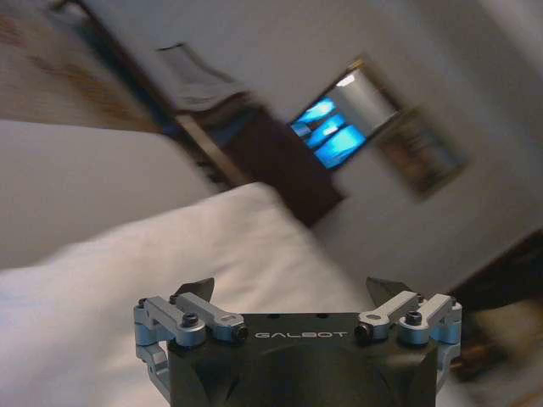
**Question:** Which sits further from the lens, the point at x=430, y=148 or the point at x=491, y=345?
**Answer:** point at x=430, y=148

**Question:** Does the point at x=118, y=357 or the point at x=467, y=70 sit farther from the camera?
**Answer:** point at x=467, y=70

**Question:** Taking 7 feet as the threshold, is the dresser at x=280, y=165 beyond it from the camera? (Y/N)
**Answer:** Y

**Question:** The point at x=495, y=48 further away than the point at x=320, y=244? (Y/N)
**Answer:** N

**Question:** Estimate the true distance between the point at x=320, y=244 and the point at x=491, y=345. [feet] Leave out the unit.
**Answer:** 5.7

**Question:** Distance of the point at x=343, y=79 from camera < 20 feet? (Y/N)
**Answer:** Y

